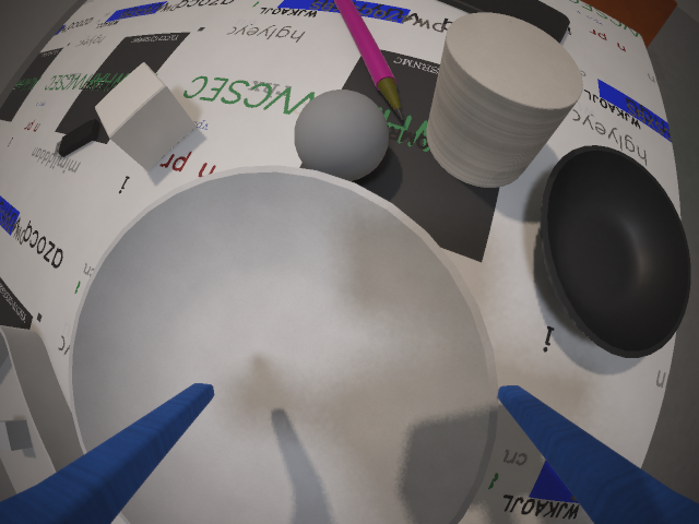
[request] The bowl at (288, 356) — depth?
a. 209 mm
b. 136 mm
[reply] b.
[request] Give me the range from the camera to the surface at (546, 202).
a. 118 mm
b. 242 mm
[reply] a.
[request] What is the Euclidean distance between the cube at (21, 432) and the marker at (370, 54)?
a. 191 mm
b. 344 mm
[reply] b.
